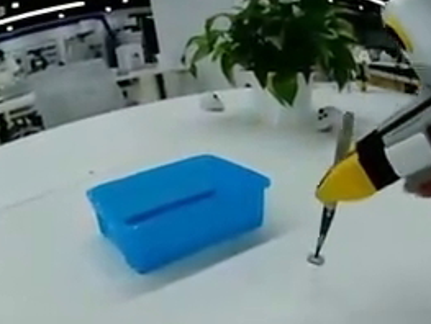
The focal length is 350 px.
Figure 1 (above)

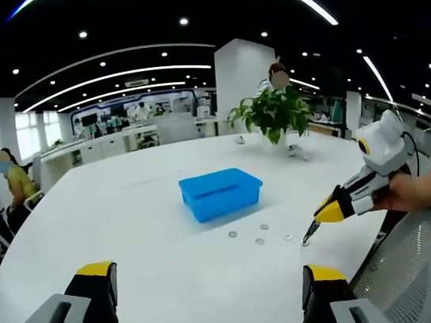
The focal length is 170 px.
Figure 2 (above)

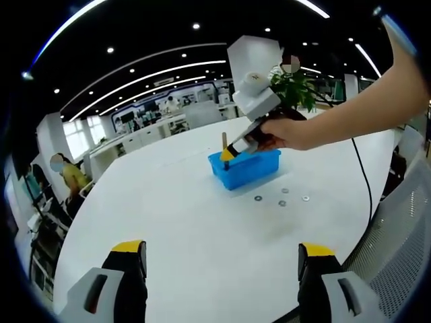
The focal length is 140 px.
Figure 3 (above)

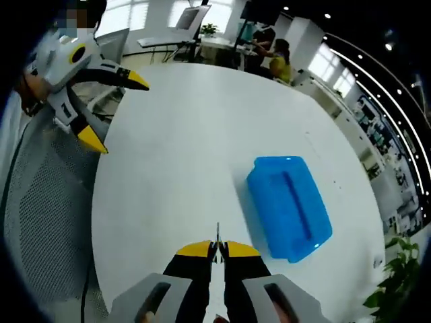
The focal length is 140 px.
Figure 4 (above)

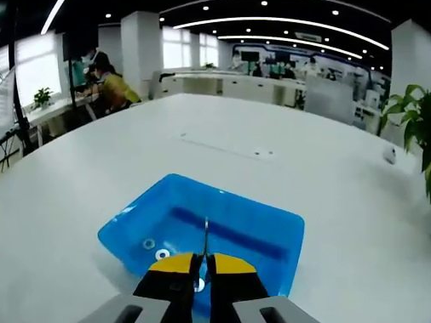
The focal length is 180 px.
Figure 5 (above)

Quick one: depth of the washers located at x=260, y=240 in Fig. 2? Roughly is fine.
~0.3 m
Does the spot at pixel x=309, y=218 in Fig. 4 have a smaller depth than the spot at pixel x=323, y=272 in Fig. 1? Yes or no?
yes
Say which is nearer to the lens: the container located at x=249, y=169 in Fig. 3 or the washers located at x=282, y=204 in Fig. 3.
the washers
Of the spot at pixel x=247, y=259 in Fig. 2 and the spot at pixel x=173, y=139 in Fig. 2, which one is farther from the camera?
the spot at pixel x=173, y=139 in Fig. 2
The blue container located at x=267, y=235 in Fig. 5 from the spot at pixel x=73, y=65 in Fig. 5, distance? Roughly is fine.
~1.9 m
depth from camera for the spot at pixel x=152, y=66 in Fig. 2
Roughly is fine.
~3.8 m
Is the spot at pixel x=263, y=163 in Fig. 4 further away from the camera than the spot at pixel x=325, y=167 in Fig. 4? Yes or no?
no
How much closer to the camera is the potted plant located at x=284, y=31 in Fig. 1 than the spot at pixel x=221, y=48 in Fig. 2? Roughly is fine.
2.5 m
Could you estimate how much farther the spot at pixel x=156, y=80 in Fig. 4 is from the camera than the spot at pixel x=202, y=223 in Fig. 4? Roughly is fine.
~0.2 m
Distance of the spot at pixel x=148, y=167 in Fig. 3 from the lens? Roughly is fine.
~0.6 m
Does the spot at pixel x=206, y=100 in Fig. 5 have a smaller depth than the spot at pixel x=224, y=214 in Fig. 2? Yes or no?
no
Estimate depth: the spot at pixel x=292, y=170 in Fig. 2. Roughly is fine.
~0.6 m
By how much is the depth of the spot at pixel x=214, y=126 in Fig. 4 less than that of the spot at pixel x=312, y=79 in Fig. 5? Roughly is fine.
0.9 m
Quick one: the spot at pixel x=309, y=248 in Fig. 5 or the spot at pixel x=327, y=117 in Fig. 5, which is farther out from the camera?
the spot at pixel x=327, y=117 in Fig. 5
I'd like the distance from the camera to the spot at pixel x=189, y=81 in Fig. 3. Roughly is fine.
~4.2 m
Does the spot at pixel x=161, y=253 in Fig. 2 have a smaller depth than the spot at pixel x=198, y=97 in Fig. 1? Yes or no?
yes
